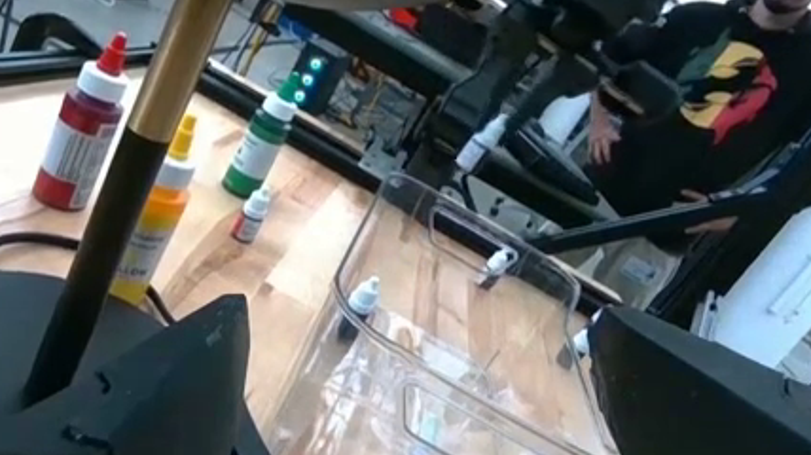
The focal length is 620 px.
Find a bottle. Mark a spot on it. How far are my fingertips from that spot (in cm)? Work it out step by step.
Where the fingertips would meet: at (428, 326), depth ≈ 11.0 cm
Bottle: at (90, 114), depth ≈ 39.3 cm
Forward = object depth − fingertip depth = 39.3 − 11.0 = 28.3 cm
Right of the fingertips ≈ -19.1 cm
Down from the fingertips ≈ -8.6 cm
Total distance = √(forward² + right² + down²) = √(28.3² + (-19.1)² + (-8.6)²) = 35.2 cm
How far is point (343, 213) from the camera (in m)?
0.665
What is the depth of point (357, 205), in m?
0.707
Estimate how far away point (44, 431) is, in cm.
5.9
